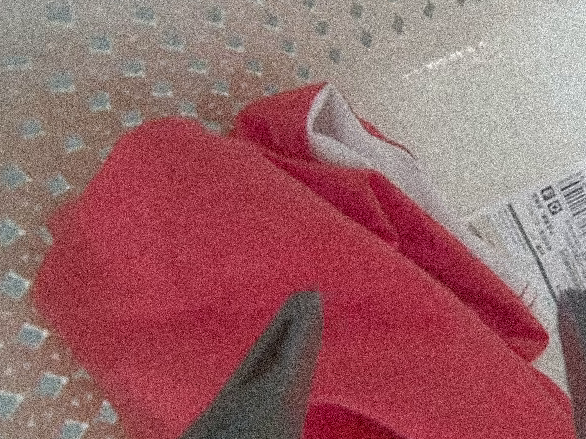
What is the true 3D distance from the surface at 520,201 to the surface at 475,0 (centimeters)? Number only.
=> 7.3
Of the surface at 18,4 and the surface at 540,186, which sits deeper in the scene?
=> surface at 540,186
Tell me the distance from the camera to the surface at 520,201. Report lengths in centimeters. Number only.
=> 21.2
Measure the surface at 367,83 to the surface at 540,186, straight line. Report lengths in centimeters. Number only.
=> 7.4
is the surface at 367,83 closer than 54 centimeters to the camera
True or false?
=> True
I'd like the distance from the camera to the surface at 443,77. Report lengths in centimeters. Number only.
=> 21.8
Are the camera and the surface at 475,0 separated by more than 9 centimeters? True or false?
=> True
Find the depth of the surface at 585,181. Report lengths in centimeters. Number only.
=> 21.0
